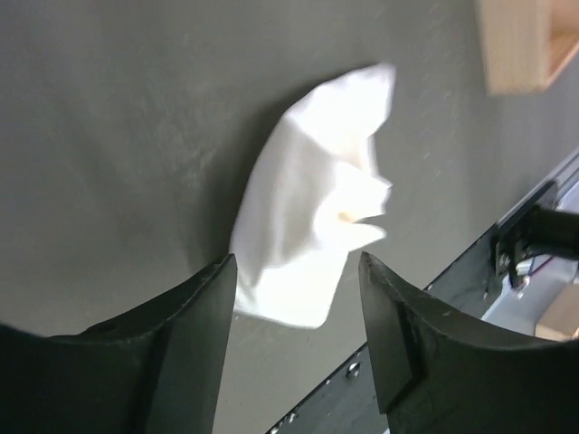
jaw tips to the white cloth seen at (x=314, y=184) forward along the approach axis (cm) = 3.8
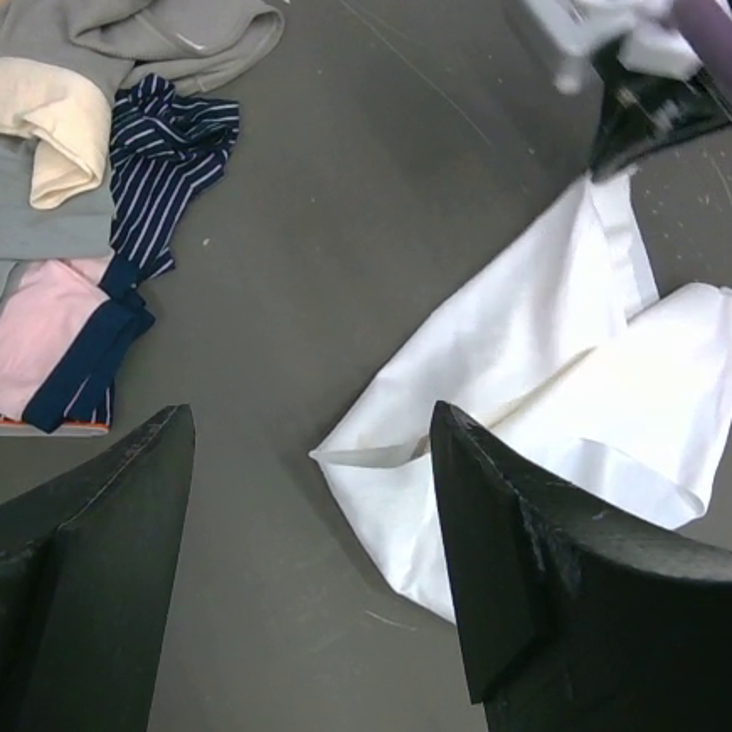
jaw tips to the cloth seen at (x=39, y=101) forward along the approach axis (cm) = 20.5
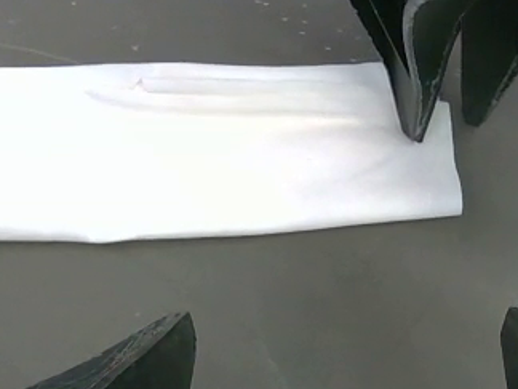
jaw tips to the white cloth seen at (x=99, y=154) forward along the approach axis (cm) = 11.8
